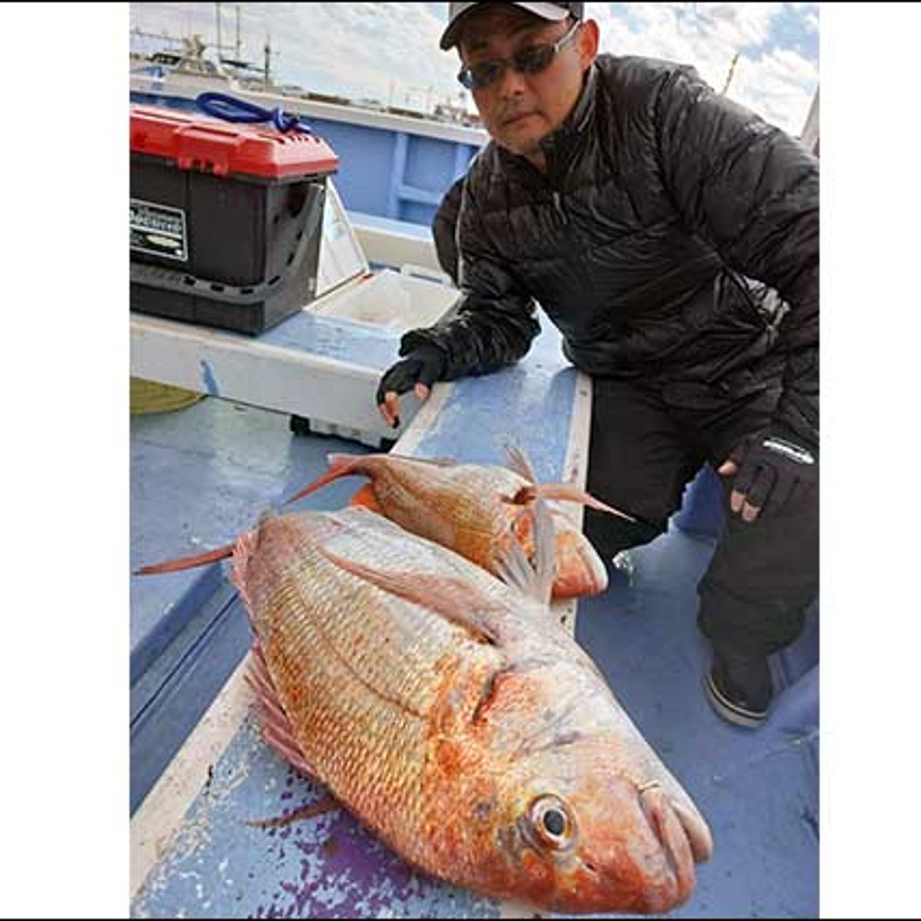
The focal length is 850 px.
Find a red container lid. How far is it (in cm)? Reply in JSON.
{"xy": [227, 145], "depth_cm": 106.8}
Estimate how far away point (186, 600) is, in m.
1.06
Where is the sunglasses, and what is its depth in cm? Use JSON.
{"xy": [518, 63], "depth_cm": 98.2}
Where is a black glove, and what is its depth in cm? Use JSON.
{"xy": [773, 471], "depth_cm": 87.4}
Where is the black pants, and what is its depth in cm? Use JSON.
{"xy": [658, 477], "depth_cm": 122.5}
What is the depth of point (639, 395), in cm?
124.7
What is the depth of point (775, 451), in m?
0.88
